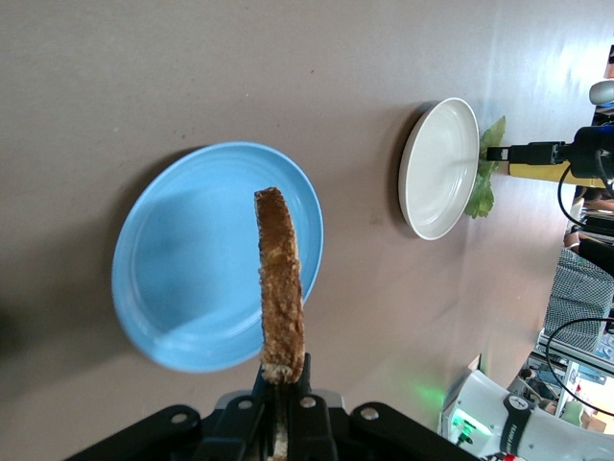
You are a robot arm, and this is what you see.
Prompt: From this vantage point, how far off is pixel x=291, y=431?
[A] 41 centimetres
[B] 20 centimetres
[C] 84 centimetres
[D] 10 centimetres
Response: [D] 10 centimetres

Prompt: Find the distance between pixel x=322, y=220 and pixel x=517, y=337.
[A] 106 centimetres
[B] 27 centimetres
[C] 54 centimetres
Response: [A] 106 centimetres

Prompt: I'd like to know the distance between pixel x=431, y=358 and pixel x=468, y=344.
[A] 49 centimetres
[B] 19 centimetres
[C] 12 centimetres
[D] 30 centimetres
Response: [B] 19 centimetres

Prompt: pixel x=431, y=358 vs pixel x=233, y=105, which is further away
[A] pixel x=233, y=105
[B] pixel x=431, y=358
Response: [B] pixel x=431, y=358

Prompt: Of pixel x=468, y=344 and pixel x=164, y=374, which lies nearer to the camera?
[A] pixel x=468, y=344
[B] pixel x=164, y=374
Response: [B] pixel x=164, y=374

